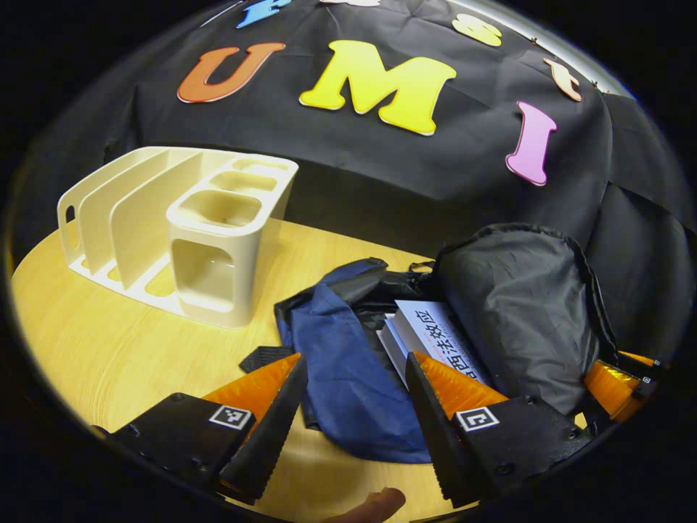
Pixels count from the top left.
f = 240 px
Prompt: From this vantage point, how far off is the surface at (x=396, y=401) in centimeters?
Response: 20.4 cm, roughly.

Prompt: In this photo, does the schoolbag @ (x=344, y=364) lie less than 10 cm from the point the shot was taken from?
Response: No.

Prompt: Is the books @ (x=442, y=338) less than 10 cm away from where the picture was taken?
Response: No.

Prompt: Work out how far the schoolbag @ (x=344, y=364) is from the books @ (x=442, y=338). (Unit: centimeters)
Response: ~11.2 cm

